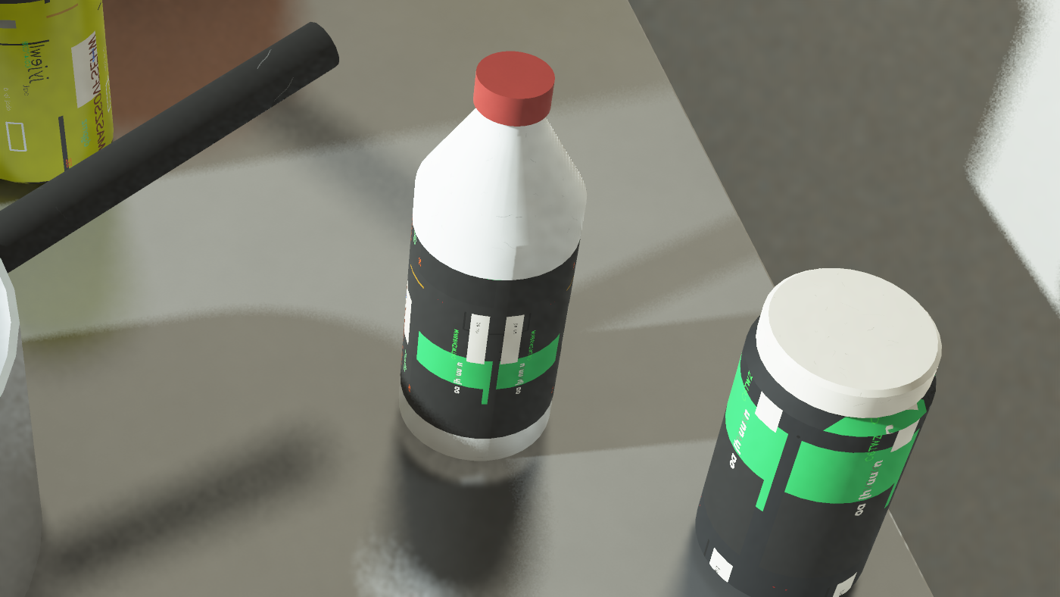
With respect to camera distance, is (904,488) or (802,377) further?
(904,488)

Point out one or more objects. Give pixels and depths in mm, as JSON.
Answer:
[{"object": "bottle", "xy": [491, 269], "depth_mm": 638}]

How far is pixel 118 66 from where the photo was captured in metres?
0.89

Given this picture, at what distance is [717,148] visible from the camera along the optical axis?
155.4 centimetres

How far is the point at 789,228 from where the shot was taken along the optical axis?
1.41 metres

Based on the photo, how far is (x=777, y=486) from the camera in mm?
627

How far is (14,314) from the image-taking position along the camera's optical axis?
59.4 cm

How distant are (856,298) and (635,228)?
233 mm

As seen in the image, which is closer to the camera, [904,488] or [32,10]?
[32,10]

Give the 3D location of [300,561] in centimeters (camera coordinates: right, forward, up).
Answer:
(-9.4, 66.9, -10.8)

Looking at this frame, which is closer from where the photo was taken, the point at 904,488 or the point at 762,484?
the point at 762,484

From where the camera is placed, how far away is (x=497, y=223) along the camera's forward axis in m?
0.63

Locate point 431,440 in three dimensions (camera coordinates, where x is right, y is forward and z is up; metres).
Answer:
(-0.043, 0.716, -0.062)

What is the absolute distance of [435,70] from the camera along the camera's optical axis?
920 millimetres

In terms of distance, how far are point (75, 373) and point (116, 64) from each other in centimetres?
23.3

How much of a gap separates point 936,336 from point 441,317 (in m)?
0.20

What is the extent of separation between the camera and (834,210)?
4.335 feet

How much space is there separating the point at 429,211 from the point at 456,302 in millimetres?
41
